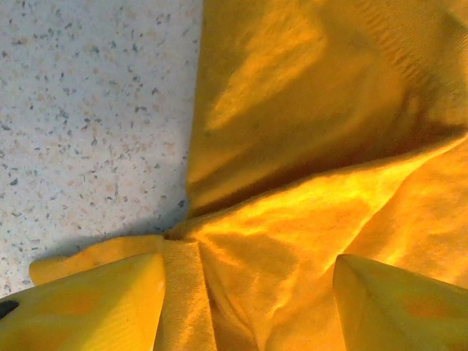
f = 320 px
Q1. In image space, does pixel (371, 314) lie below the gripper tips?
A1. Yes.

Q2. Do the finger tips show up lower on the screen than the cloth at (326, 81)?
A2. Yes.

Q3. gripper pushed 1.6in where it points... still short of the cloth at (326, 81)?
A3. Yes.

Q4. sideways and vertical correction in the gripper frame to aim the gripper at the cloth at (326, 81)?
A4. 3cm right, 4cm up.

